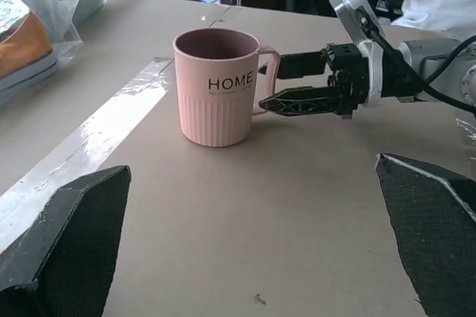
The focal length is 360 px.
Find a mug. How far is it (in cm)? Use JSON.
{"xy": [218, 111], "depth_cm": 33.3}
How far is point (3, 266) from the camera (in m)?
0.060
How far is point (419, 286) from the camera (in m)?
0.079
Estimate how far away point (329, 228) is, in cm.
27.8
